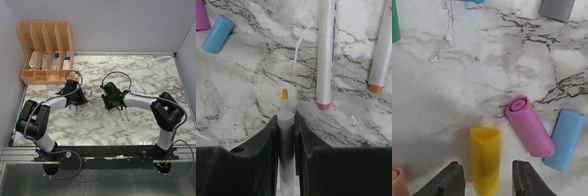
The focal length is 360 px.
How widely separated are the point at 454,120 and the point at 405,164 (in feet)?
0.09

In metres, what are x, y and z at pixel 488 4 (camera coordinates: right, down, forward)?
(-0.001, -0.036, 0.144)

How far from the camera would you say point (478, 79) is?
0.15m

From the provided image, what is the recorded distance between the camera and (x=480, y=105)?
0.16 m

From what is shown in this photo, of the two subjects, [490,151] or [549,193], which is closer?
[549,193]

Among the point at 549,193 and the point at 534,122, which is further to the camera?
the point at 534,122

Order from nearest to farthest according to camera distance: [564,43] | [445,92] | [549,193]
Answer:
[549,193]
[445,92]
[564,43]

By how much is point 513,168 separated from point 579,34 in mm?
73

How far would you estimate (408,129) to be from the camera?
0.14 metres

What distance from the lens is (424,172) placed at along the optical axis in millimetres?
153

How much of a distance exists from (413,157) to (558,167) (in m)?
0.07

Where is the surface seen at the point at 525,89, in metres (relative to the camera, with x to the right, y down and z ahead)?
(0.016, -0.004, 0.165)

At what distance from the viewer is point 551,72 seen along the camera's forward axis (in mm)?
169

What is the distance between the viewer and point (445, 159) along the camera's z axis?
0.511 ft

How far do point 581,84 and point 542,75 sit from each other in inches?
1.00

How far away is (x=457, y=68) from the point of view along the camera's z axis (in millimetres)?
146

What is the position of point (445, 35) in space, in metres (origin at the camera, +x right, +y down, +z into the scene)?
(-0.017, -0.024, 0.140)

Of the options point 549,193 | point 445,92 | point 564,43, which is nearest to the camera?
point 549,193

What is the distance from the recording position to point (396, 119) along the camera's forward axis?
5.51 inches

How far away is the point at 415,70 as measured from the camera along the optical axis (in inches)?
5.43
